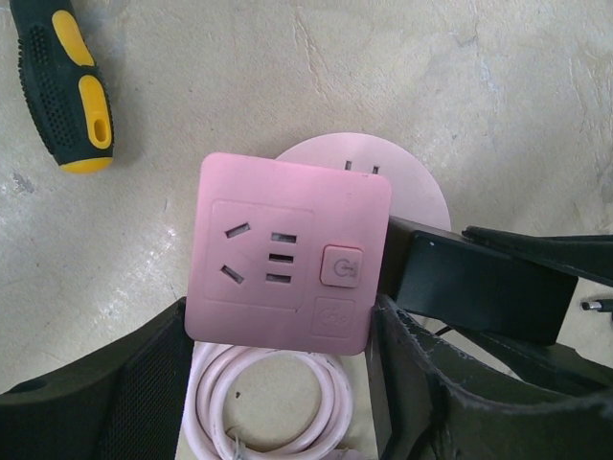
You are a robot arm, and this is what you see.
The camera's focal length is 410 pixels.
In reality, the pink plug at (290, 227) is 6cm wide.
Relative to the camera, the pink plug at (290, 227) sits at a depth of 12cm.
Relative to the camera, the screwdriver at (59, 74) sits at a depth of 16cm.
